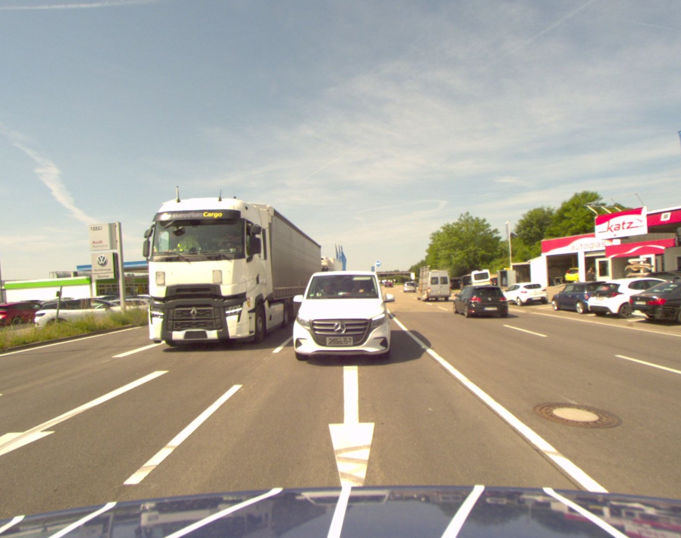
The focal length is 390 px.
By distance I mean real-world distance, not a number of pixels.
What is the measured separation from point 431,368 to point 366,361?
4.76ft

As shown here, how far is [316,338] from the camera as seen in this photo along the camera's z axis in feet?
23.5

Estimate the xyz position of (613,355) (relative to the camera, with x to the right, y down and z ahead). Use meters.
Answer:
(5.85, 1.86, 8.21)

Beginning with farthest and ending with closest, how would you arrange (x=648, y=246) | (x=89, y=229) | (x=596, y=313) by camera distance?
(x=648, y=246), (x=89, y=229), (x=596, y=313)

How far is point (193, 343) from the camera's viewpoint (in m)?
9.15

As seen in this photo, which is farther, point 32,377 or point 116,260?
point 116,260

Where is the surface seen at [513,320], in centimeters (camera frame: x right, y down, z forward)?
(703, 210, 1570)

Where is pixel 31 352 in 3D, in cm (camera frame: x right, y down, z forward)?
(-857, 234, 1094)

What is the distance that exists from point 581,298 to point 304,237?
1295 cm

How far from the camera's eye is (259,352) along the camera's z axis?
9.83 metres

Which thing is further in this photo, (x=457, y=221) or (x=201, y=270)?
(x=457, y=221)

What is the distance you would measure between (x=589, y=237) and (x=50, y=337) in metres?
39.4

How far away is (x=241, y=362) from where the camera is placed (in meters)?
8.51

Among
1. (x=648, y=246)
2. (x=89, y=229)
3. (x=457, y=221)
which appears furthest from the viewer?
(x=457, y=221)

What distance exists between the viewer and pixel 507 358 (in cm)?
813

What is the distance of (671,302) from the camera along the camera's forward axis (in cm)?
1226

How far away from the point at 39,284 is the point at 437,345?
5970 cm

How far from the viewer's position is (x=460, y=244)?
64765 mm

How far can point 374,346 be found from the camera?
7.24 meters

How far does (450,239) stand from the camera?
208 ft

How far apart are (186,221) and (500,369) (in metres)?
7.47

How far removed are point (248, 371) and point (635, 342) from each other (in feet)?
31.9

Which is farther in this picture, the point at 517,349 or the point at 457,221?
the point at 457,221
